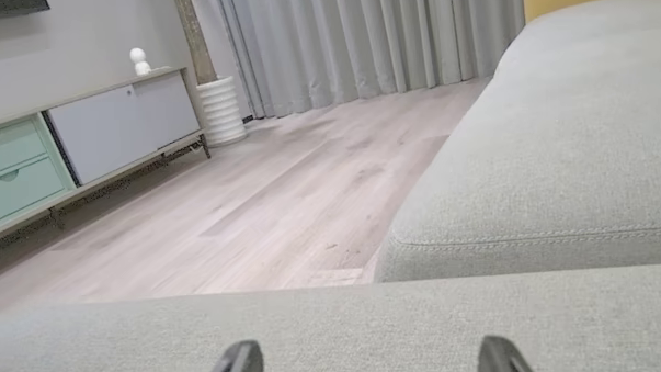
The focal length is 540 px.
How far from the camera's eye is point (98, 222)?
243.1 cm

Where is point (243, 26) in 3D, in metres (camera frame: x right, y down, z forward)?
(-0.573, -1.033, 4.001)

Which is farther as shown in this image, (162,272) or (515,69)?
(162,272)

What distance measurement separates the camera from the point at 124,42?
3214 millimetres

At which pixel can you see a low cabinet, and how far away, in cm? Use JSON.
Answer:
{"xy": [22, 159], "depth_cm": 217.5}

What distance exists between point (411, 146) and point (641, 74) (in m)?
1.484

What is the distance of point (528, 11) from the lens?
2634 mm

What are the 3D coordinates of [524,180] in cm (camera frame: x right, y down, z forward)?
(19.5, -0.6, 54.9)

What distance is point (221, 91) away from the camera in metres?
3.357

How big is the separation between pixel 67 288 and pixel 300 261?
0.811 m

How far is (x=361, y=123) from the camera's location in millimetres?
3056

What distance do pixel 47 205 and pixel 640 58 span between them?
2.101 metres

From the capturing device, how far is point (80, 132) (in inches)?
94.39

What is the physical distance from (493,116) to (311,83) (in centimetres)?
321.9

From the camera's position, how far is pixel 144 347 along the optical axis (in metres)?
0.362

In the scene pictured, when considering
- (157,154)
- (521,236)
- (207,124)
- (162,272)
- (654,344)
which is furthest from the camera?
(207,124)

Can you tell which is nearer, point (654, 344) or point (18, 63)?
point (654, 344)

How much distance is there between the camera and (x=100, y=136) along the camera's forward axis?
98.00 inches
